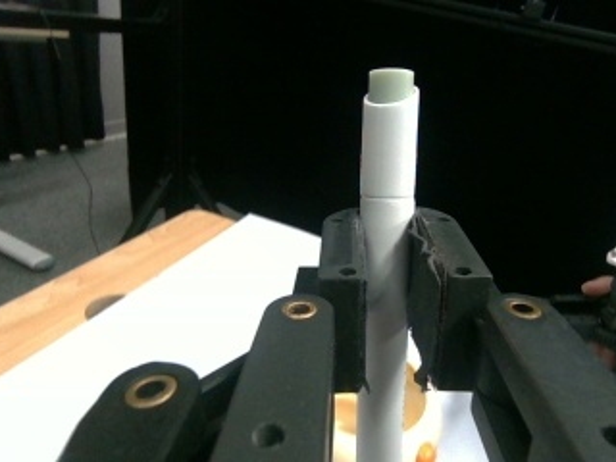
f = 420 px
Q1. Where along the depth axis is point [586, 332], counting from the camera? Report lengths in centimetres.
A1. Depth: 30.8 centimetres.

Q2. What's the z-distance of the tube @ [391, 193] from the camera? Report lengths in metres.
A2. About 0.092 metres from the camera.

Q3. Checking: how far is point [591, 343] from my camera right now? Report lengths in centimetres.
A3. That's 31.1 centimetres.

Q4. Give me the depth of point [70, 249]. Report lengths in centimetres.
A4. Roughly 160.0 centimetres.

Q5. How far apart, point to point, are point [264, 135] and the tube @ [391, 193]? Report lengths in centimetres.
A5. approx 136.5 centimetres

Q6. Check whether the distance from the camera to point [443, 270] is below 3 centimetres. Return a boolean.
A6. False

